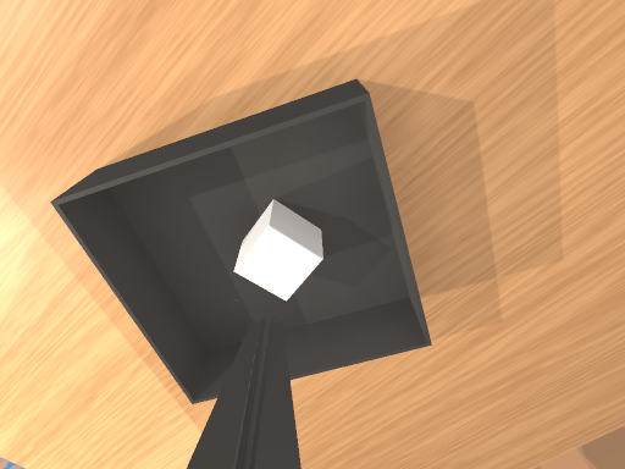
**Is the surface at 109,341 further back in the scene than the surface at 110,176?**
yes

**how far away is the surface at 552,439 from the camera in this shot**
about 37.1 centimetres

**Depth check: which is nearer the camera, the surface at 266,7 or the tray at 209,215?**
the surface at 266,7

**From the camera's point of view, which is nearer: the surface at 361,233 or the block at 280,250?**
the block at 280,250

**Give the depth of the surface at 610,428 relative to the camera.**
about 36.5 centimetres

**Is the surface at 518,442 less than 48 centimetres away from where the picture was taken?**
yes

